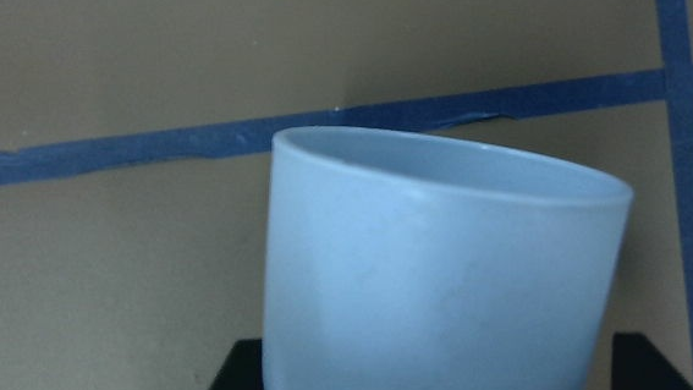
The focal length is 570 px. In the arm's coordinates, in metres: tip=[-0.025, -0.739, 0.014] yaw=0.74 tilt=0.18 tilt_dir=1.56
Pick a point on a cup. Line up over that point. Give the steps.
Cup: pixel (441, 265)
Where the gripper would land: (435, 349)
Error right in the image ≈ -0.008 m
Error up in the image ≈ 0.034 m
Image right, in the arm's axes = (cos(yaw), sin(yaw)) = (cos(0.74), sin(0.74)) = (0.738, 0.674)
Image up, in the arm's axes = (-sin(yaw), cos(yaw)) = (-0.674, 0.738)
Move = error right · image right + error up · image up = -0.008 · (0.738, 0.674) + 0.034 · (-0.674, 0.738) = (-0.029, 0.020) m
Goal = tip + move = (-0.025, -0.739) + (-0.029, 0.020) = (-0.054, -0.719) m
Distance to move = √((-0.029)² + 0.020²) = 0.035 m
Lined up before the move (within 0.02 m)? 0.035 ≥ 0.02, so no
